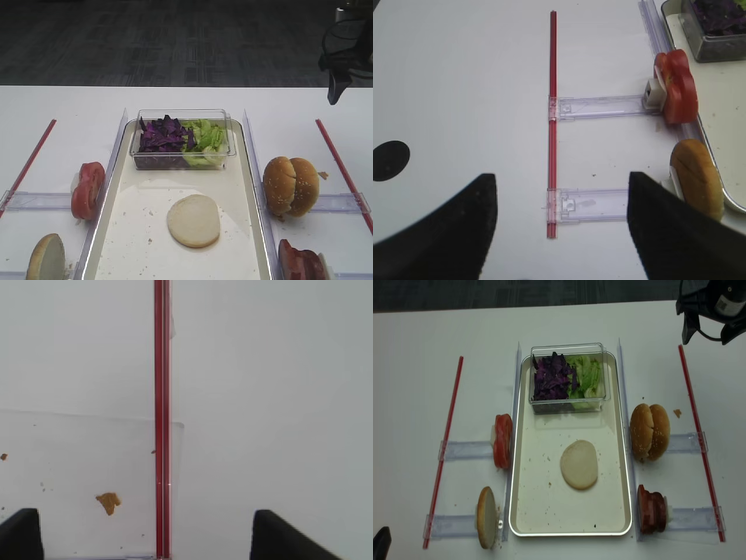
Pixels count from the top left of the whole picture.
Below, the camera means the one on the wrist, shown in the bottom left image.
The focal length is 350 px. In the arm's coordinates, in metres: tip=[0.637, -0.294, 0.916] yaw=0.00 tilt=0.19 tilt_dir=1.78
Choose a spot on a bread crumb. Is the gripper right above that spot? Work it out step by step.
Bread crumb: at (107, 502)
Where the gripper would land: (153, 447)
Error right in the image ≈ -0.035 m
Error up in the image ≈ -0.044 m
Image right, in the arm's axes = (cos(yaw), sin(yaw)) = (cos(0.00), sin(0.00)) = (1.000, 0.000)
Image up, in the arm's axes = (-sin(yaw), cos(yaw)) = (0.000, 1.000)
Move = error right × image right + error up × image up = -0.035 × (1.000, 0.000) + (-0.044) × (0.000, 1.000) = (-0.035, -0.044) m
Target = tip + move = (0.637, -0.294) + (-0.035, -0.044) = (0.602, -0.338) m
Length of the move = √((-0.035)² + (-0.044)²) = 0.056 m
Lined up (within 0.02 m)? 0.056 ≥ 0.02, so no
